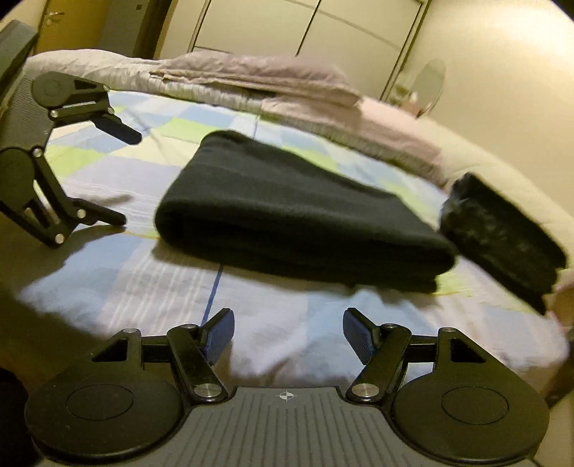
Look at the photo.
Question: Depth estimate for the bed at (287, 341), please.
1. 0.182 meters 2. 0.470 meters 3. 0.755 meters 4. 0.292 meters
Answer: 1

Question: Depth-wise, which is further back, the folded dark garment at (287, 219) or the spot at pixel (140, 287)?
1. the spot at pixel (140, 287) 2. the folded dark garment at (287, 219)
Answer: 2

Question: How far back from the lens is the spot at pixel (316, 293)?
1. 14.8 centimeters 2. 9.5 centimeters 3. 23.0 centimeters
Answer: 3

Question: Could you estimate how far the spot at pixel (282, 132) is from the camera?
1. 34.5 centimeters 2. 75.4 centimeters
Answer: 2

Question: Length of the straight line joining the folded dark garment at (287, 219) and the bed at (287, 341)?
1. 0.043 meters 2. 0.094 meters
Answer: 2

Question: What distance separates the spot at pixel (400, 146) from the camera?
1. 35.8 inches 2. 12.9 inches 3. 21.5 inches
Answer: 1

